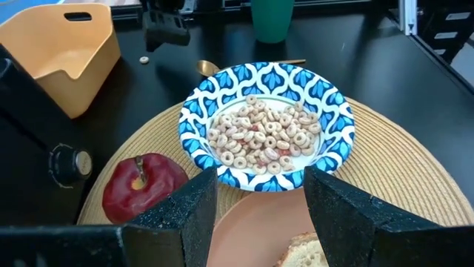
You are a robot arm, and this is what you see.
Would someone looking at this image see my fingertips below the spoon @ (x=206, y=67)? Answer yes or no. Yes.
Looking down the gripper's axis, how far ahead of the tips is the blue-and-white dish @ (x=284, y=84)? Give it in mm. Depth-wise, along the approach, the blue-and-white dish @ (x=284, y=84) lies in front of the fingers by 220 millimeters.
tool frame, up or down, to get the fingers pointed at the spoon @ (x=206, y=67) For pointing at the spoon @ (x=206, y=67), the required vertical shift in the gripper's frame is up.
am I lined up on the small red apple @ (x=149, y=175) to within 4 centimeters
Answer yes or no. no
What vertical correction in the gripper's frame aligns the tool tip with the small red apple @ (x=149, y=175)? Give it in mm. In the gripper's frame, the vertical correction needed to align with the small red apple @ (x=149, y=175) is 30 millimeters down.
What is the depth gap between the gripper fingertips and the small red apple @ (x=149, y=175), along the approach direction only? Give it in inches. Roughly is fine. The remaining forward travel before the fingers are even with the small red apple @ (x=149, y=175) is 2 inches.
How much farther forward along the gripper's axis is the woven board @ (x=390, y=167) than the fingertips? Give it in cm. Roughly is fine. To be level with the woven board @ (x=390, y=167), the gripper must still advance 13 centimeters.
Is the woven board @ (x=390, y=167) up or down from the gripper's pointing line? In the end effector's frame, pointing straight at the woven board @ (x=390, y=167) requires the gripper to move down.
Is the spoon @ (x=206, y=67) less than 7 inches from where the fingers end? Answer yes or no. no
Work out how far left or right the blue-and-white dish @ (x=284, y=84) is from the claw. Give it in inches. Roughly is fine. The horizontal offset in the image from the tool tip to the blue-and-white dish @ (x=284, y=84) is 2 inches to the right.
